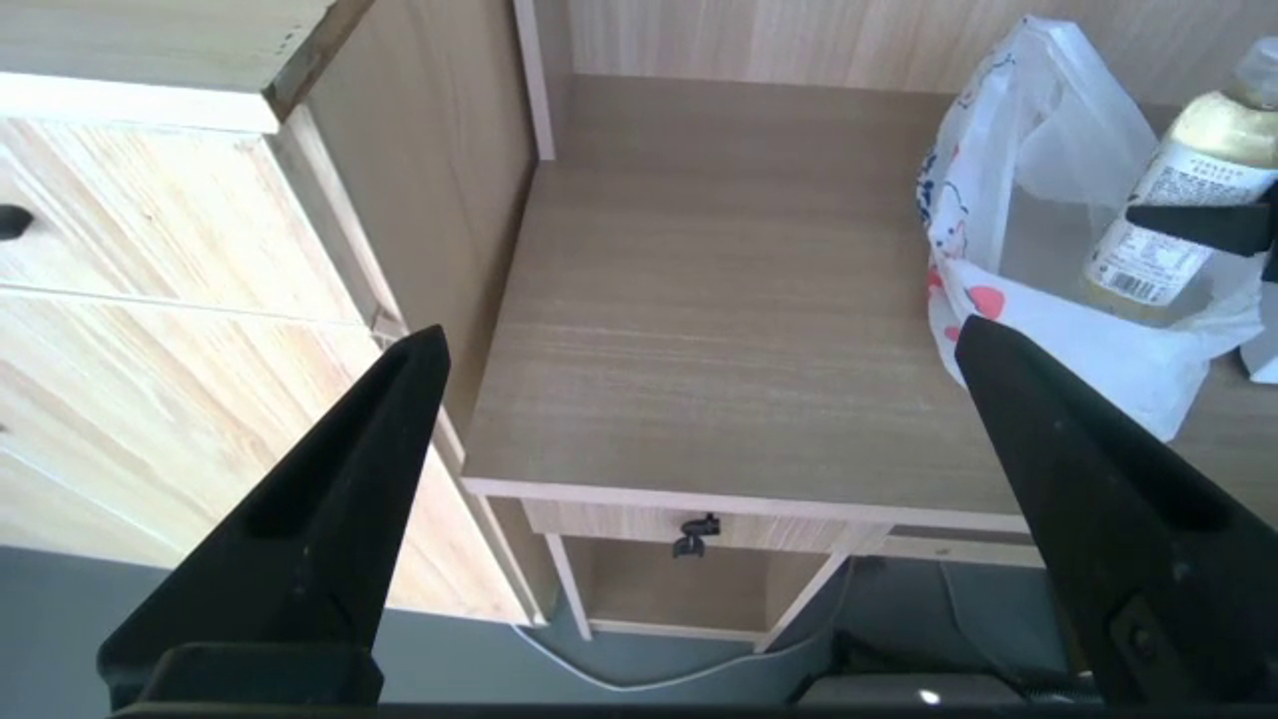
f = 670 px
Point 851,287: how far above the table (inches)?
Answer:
0.0 inches.
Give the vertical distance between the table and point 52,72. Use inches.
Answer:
9.9 inches.
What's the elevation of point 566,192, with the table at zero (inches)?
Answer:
0.0 inches.
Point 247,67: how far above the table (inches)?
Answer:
10.0 inches.
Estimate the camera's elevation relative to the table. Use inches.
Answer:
15.9 inches.
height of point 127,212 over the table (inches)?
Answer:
7.1 inches.
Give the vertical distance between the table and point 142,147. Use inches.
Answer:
8.7 inches.
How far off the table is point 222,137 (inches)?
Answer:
9.1 inches.
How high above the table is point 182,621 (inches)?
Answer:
13.0 inches.
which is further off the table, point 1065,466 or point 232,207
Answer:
Point 1065,466.
